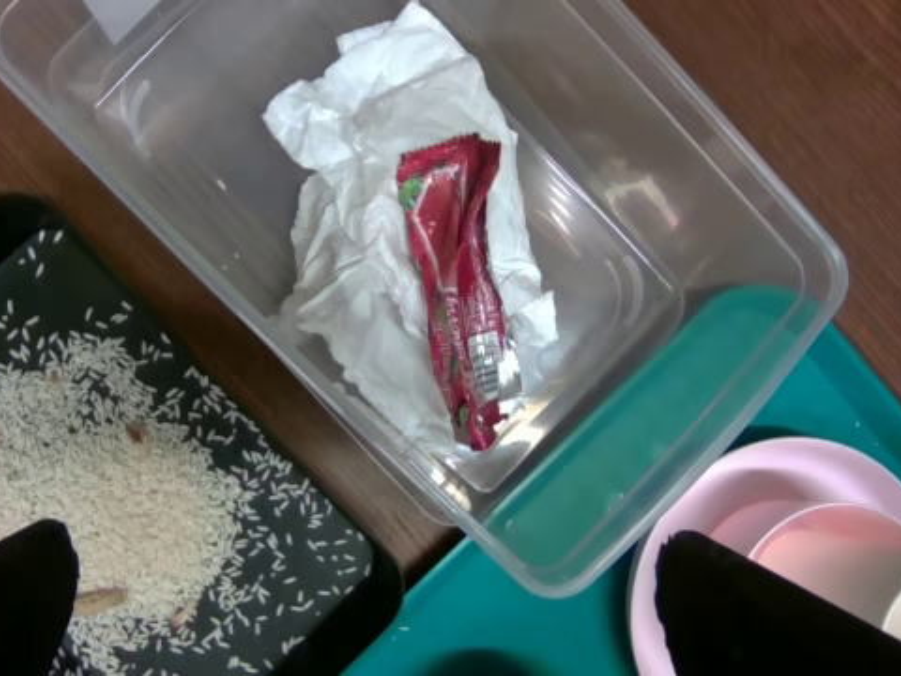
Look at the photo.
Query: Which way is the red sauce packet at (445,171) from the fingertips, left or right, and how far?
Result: Right by 0.034 m
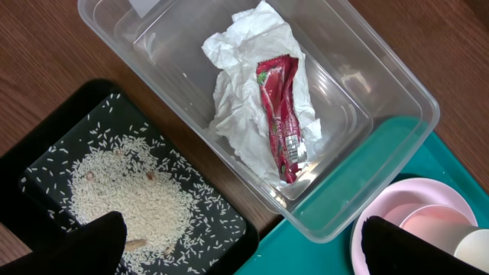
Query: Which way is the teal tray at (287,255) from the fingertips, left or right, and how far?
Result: Right by 0.057 m
